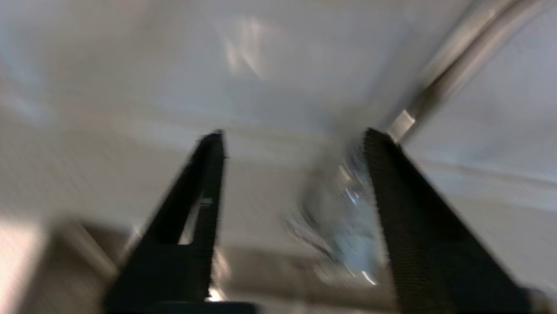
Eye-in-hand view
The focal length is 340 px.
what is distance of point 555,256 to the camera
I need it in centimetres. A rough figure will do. The distance from the camera to point 555,256 is 43 centimetres.
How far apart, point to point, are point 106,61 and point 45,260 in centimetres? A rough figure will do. In the real scene, point 106,61 and point 45,260 are separated by 20 centimetres, point to point.
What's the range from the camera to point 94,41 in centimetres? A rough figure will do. The photo places point 94,41 at a depth of 25 centimetres.
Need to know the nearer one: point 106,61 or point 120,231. From the camera's viewpoint, the closer of point 106,61 and point 120,231 is point 106,61.
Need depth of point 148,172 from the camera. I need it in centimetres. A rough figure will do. From where the picture was taken, point 148,172 is about 34 centimetres away.
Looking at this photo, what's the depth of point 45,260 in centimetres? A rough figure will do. Looking through the camera, point 45,260 is about 31 centimetres away.
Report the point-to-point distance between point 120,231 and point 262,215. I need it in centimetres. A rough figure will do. Point 262,215 lies at a distance from point 120,231 of about 14 centimetres.
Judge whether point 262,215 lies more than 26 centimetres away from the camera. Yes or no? Yes.
